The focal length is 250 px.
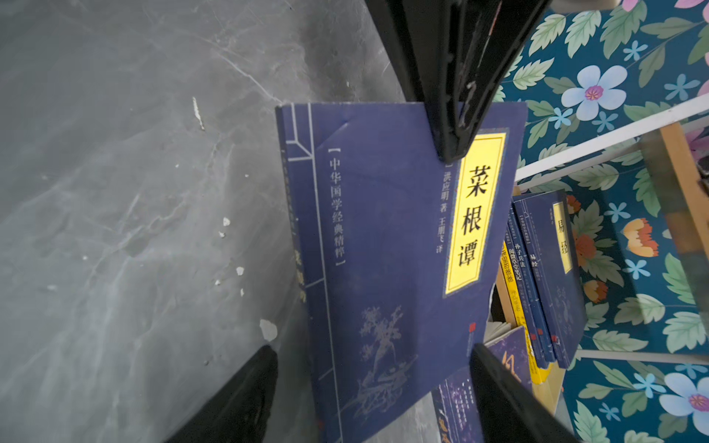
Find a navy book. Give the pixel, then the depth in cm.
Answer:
[383, 250], 11.7 cm

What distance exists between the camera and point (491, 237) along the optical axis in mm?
161

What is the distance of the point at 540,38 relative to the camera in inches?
19.51

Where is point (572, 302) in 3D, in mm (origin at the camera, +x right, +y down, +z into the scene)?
(271, 112, 336)

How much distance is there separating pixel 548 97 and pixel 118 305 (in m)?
0.65

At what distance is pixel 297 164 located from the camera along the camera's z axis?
8.5 cm

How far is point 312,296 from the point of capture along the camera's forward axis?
0.330 feet

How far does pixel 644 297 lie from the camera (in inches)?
16.81

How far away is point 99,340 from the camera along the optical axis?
3.94 inches

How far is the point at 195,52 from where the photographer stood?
0.15 metres

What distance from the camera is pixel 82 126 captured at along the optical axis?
4.38 inches

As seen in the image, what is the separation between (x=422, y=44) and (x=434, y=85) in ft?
0.04

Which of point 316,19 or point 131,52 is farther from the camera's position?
point 316,19

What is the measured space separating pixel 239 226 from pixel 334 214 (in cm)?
8.1

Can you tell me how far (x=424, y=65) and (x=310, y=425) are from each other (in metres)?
0.18

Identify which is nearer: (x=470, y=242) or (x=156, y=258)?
(x=156, y=258)

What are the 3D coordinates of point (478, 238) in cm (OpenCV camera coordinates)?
(6.7, 1.5, 15.6)

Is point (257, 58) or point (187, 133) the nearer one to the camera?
point (187, 133)
